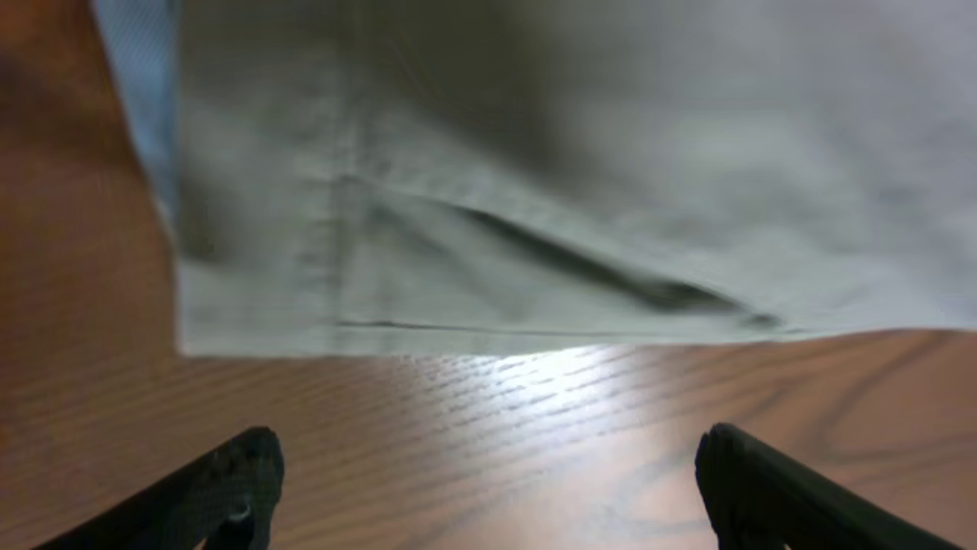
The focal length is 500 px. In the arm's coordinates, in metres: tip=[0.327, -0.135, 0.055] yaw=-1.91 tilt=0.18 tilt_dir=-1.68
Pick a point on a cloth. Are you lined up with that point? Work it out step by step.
Cloth: at (486, 176)
Where the gripper would land: (453, 301)
Offset right in the picture ≈ 0.010 m
Offset up in the picture ≈ 0.040 m
Picture right, in the arm's axes = (cos(yaw), sin(yaw)) = (cos(-1.91), sin(-1.91)) = (-0.333, -0.943)
Picture up, in the arm's axes = (-sin(yaw), cos(yaw)) = (0.943, -0.333)
Move = offset right · picture right + offset up · picture up = 0.010 · (-0.333, -0.943) + 0.040 · (0.943, -0.333) = (0.034, -0.023) m
New position = tip + move = (0.327, -0.135) + (0.034, -0.023) = (0.361, -0.158) m
Length of the move = √(0.034² + (-0.023)²) = 0.041 m
Lined up (within 0.02 m)? 0.041 ≥ 0.02, so no
